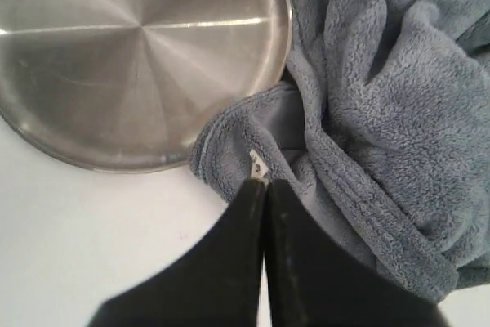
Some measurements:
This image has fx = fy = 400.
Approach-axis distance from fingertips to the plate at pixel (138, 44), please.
That'd be 24.5 cm.

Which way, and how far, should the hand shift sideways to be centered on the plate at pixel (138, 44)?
For the plate at pixel (138, 44): 10.3 cm to the left.

